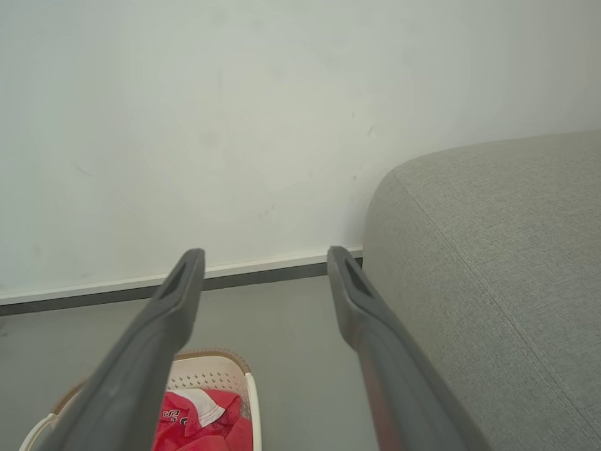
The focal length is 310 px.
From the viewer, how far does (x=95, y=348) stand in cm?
64.7

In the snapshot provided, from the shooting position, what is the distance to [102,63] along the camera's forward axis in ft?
1.71

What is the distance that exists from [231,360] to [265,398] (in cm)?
13.9

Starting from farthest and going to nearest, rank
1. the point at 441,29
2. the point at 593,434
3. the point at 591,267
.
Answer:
the point at 441,29 → the point at 591,267 → the point at 593,434

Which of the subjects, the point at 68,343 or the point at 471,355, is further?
the point at 68,343

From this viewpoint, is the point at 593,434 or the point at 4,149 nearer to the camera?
the point at 593,434

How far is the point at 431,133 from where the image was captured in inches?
24.95

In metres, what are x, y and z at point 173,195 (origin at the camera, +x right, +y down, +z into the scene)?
(-0.271, -0.064, 0.645)

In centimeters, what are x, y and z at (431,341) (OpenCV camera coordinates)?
(13.9, 12.4, 32.7)

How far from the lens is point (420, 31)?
548 millimetres

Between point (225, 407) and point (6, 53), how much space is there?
0.71 m

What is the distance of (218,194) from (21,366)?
0.61 metres

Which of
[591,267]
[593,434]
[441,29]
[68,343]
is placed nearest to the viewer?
[593,434]

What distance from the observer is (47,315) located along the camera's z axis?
0.74 metres

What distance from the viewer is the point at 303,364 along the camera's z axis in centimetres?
57.8

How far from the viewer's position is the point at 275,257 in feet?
2.44

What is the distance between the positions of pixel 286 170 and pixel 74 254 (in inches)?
21.42

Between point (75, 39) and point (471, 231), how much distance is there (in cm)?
66.3

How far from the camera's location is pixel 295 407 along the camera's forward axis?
0.51 meters

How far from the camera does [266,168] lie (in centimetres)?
63.7

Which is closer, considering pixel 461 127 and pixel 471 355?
pixel 471 355

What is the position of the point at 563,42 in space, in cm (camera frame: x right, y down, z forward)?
(46.1, -32.0, 57.3)
